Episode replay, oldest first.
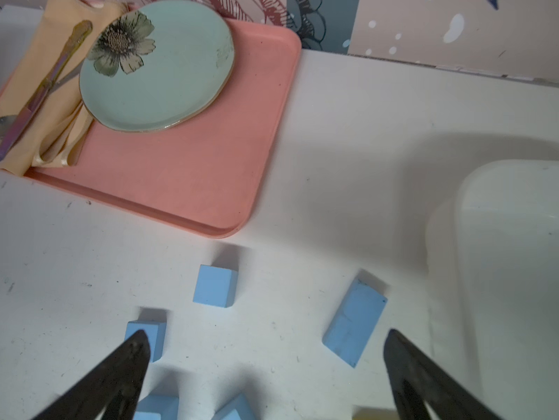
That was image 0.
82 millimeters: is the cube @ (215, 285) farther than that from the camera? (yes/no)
yes
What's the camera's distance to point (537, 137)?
Roughly 262 millimeters from the viewpoint.
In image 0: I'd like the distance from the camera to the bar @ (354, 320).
The camera is 203 millimeters from the bar @ (354, 320).
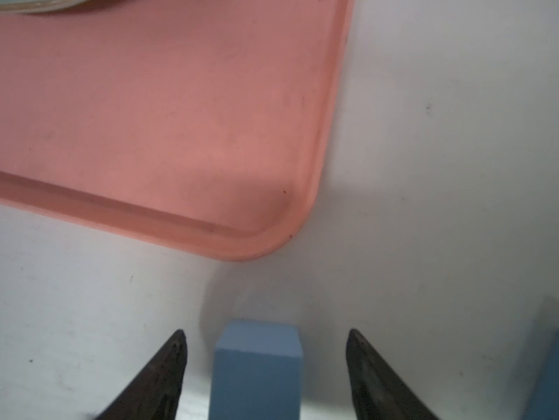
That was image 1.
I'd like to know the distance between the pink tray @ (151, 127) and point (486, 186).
approx 160 millimeters
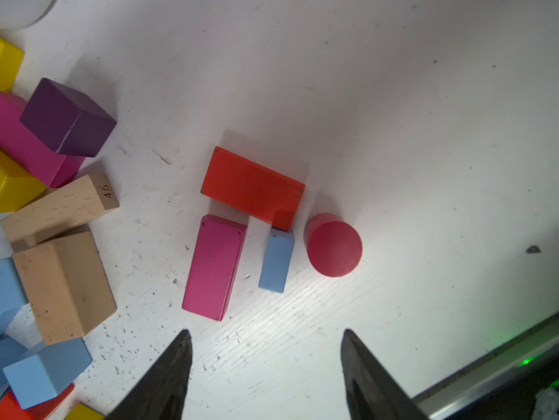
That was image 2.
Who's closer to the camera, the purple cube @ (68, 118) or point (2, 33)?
The purple cube @ (68, 118) is the nearer one.
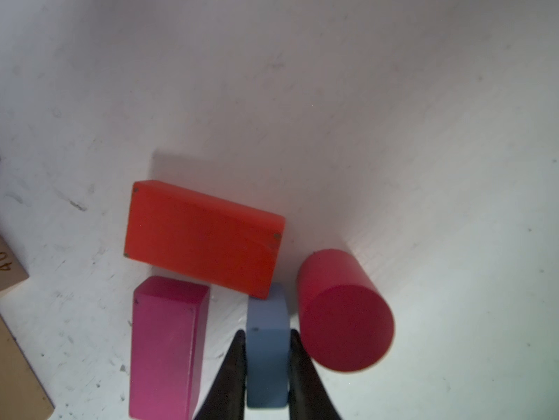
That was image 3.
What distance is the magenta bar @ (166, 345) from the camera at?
That's 97 millimeters.
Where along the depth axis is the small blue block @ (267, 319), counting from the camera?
The depth is 83 millimeters.
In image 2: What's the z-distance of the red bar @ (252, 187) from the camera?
142 millimeters or so.
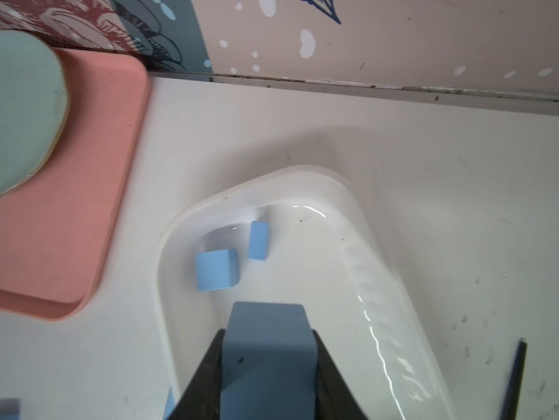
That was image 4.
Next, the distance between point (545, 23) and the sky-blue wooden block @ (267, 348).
Estimated: 325 millimeters.
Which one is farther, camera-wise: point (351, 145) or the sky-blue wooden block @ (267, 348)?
That would be point (351, 145).
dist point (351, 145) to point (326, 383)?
The distance is about 217 millimeters.
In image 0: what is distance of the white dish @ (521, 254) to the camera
The depth is 229 millimeters.
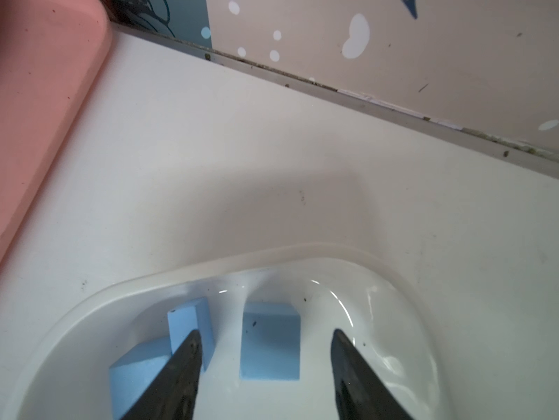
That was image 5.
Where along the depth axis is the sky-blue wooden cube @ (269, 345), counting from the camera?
Roughly 118 millimeters from the viewpoint.
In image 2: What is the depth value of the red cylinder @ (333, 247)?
Roughly 130 millimeters from the viewpoint.
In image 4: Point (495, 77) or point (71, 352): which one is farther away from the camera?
Point (495, 77) lies farther out.
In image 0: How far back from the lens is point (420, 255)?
Around 230 millimeters.
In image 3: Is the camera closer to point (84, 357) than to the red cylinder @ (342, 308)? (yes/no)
no
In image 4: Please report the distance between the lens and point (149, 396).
Depth: 209 millimeters.
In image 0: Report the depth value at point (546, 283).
It's about 221 millimeters away.
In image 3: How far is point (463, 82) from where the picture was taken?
I'd estimate 88 millimeters.
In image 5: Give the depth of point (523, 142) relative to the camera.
Roughly 210 millimeters.
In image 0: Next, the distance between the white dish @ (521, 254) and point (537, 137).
Looks like 125 millimeters.
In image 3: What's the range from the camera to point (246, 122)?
Somewhere near 93 millimeters.
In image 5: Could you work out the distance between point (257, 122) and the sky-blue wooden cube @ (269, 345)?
Somewhere around 135 millimeters.
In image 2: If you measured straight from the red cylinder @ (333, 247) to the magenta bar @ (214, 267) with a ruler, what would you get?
About 74 millimeters.
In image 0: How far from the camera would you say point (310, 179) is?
It's roughly 257 millimeters from the lens.
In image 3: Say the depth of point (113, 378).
Depth: 118 millimeters.
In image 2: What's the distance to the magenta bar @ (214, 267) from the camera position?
About 148 millimeters.
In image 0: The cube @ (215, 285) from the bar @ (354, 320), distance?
About 121 millimeters, straight-line.
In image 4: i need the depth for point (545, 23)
Looks like 210 millimeters.
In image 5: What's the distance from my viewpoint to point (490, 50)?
That's 156 millimeters.
